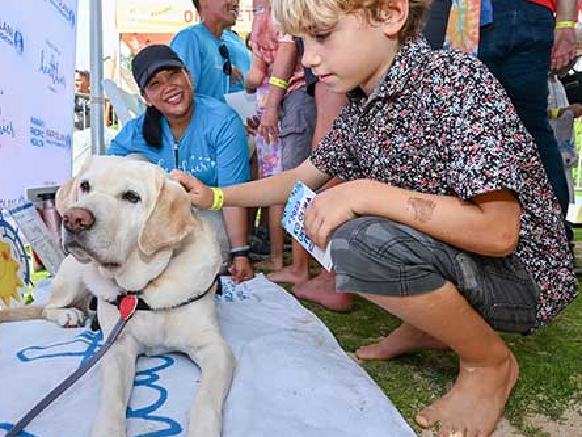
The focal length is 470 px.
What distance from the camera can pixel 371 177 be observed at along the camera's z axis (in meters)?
1.61

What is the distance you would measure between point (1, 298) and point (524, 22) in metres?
2.78

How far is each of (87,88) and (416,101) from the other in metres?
5.68

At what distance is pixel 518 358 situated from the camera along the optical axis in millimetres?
1723

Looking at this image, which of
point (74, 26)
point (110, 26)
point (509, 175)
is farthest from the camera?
point (110, 26)

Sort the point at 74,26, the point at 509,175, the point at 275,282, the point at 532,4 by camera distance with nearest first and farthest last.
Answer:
the point at 509,175
the point at 532,4
the point at 275,282
the point at 74,26

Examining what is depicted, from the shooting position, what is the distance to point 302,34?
4.75ft

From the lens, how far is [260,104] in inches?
127

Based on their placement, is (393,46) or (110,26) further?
(110,26)

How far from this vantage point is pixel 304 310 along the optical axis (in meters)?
2.19

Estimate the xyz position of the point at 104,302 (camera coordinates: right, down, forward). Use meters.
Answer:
(-0.67, 0.30, 1.74)

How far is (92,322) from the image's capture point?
6.72ft

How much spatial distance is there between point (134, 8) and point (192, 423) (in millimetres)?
12928

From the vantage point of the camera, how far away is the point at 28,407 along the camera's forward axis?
1435 mm

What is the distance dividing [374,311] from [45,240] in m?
1.94

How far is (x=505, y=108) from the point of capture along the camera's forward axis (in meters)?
1.24

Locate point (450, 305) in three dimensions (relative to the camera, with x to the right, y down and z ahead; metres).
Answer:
(0.45, 0.24, 1.30)

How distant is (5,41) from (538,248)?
2.82 meters

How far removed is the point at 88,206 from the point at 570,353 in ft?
6.07

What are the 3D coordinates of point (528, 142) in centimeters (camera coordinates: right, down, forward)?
(68, -22, 127)

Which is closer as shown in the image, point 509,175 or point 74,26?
point 509,175

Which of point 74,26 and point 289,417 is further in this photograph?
point 74,26

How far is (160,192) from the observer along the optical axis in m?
1.66
